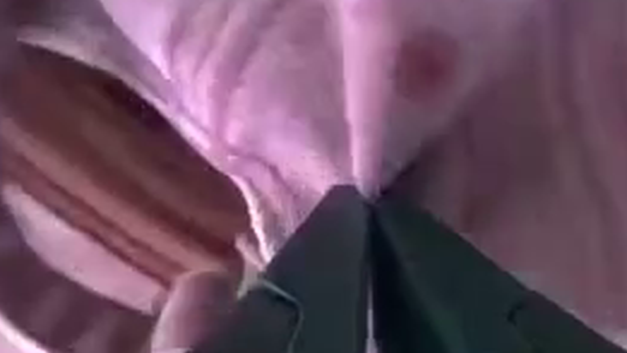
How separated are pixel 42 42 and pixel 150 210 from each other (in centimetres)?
3.6

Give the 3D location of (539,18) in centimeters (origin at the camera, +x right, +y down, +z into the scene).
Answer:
(3.5, -2.5, 12.0)

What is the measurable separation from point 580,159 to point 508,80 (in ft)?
0.067

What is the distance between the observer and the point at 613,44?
0.408 feet

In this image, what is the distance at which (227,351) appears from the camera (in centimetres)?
6.4

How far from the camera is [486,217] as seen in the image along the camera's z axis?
0.127 m

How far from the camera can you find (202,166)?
14.0cm

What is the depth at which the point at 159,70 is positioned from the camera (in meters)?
0.132

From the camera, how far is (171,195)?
144 millimetres

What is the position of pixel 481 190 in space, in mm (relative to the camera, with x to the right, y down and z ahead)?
(27, 2, 126)

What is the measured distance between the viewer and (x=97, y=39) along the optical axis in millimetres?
135

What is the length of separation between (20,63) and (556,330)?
0.351 feet

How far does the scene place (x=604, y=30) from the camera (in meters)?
0.123

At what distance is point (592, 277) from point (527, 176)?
2.4 cm

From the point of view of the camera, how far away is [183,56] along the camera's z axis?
129 mm

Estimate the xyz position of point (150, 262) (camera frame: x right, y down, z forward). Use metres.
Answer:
(-0.031, 0.016, 0.150)
